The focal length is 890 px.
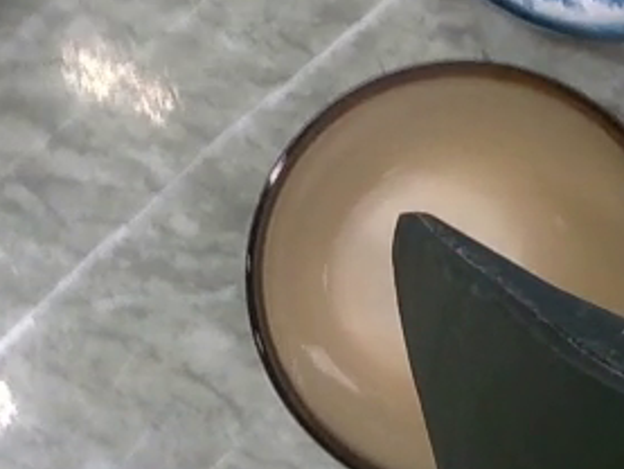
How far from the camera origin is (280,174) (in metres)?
0.233

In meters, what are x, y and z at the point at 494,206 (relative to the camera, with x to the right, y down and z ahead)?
(0.047, -0.008, 0.247)

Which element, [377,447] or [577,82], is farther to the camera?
[577,82]

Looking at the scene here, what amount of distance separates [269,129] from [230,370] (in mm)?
79

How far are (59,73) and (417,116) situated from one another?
0.409 ft

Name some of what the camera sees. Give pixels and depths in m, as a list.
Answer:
- dark brown bowl (494, 165): 0.246 m

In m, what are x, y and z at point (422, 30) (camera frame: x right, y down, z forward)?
(0.036, -0.068, 0.298)

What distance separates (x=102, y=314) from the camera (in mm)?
287

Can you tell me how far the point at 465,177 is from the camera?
247 millimetres

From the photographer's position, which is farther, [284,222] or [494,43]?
[494,43]

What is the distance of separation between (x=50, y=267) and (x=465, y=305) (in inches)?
7.72

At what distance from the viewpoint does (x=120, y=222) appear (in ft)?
0.947

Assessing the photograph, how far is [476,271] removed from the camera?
11.9cm

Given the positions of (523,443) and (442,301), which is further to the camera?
(442,301)

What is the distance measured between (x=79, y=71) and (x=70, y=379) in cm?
10.2

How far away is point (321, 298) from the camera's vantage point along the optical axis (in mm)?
240

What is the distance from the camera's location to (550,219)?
0.246m

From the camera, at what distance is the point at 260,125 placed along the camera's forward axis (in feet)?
0.962
